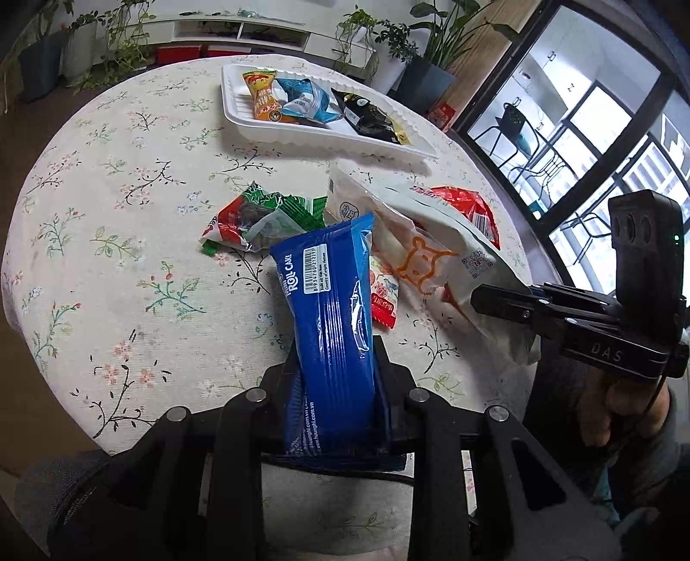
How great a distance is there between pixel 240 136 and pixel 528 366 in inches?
16.18

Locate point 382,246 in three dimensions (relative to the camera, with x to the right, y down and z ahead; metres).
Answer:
(0.034, -0.023, 0.194)

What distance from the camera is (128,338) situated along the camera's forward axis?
116 millimetres

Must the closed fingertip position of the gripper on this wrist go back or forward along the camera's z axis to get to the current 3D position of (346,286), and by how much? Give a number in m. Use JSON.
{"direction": "back", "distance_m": 0.029}

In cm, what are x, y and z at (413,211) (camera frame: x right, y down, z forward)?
(5.0, -4.3, 16.4)

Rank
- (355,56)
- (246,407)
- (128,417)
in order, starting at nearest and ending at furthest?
(246,407) → (128,417) → (355,56)

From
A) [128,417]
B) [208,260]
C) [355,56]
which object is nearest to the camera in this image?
[128,417]

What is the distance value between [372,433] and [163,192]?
0.729 feet

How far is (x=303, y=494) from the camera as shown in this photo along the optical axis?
106mm

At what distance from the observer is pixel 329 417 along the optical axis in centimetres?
8.7

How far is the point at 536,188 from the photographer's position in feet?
8.073

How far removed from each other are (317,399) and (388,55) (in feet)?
8.555

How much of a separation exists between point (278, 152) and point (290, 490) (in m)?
0.289

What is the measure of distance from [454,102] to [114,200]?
295.2 cm

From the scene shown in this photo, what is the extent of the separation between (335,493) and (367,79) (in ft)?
8.980

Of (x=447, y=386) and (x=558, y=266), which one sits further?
(x=558, y=266)

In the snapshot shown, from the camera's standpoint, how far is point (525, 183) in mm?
2460

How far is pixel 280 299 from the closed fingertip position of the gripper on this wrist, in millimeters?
59

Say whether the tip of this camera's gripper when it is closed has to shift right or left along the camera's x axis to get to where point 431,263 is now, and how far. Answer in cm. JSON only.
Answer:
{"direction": "right", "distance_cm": 6.7}

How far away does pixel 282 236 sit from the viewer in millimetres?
177

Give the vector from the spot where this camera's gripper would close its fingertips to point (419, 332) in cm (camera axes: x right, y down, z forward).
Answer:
(6.6, 0.9, 6.9)

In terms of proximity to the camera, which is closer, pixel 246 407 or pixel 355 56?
pixel 246 407

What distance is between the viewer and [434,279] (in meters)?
0.183

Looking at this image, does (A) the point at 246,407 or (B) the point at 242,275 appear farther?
(B) the point at 242,275

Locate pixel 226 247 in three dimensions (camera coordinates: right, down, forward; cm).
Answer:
(-7.8, -2.1, 17.7)

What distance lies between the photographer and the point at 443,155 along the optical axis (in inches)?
17.76

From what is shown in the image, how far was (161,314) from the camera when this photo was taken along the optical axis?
0.438 feet
